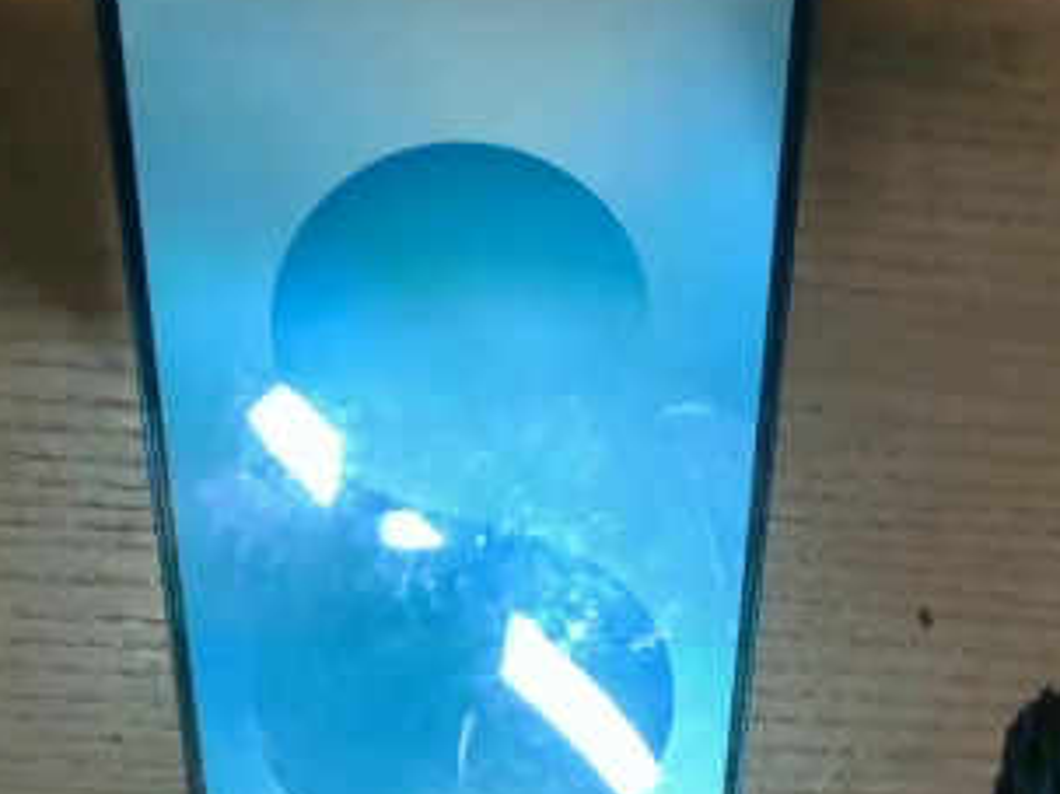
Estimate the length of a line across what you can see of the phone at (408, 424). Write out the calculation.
True size ≈ 7.4 cm
Edge pixels: (148, 424), (771, 424)
Apparent size = 771 - 148 = 623 px
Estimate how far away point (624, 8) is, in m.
0.12
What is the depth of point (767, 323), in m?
0.13
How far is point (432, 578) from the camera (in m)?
0.14
